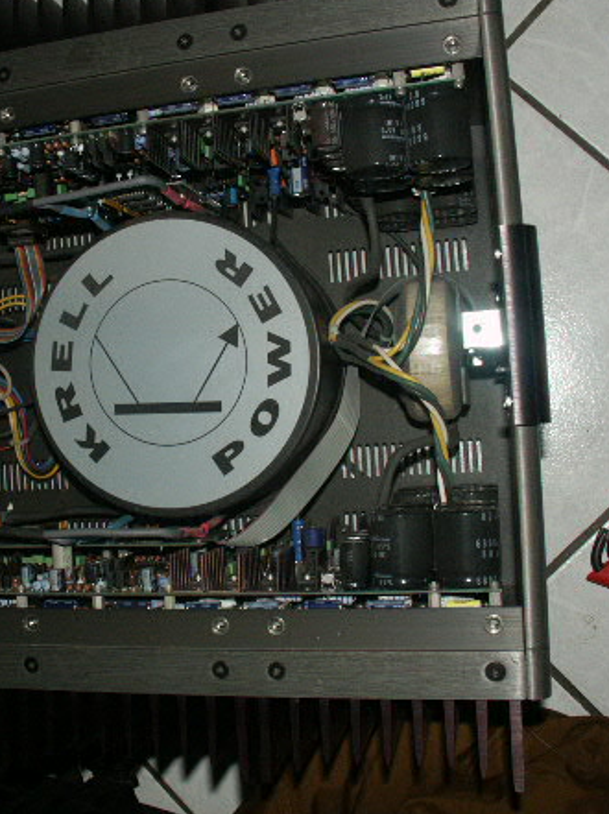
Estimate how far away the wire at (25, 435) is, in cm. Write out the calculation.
Edges: (11, 396), (53, 478)
Actual size: about 7.1 cm
Apparent size = sqrt((53 - 11)^2 + (478 - 396)^2) = 92 px
Focal length: about 950 px
Distance = focal length * actual size / apparent size = 950 * 7.1 / 92 = 73.3 cm
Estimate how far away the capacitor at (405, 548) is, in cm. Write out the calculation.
Edges: (401, 506), (401, 590)
Actual size: about 4.8 cm
Apparent size = 590 - 506 = 84 px
Distance = focal length * actual size / apparent size = 950 * 4.8 / 84 = 54.3 cm
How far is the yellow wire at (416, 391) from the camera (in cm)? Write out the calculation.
Edges: (376, 347), (450, 457)
Actual size: about 8.3 cm
Apparent size = sqrt((450 - 376)^2 + (457 - 347)^2) = 133 px
Distance = focal length * actual size / apparent size = 950 * 8.3 / 133 = 59.3 cm
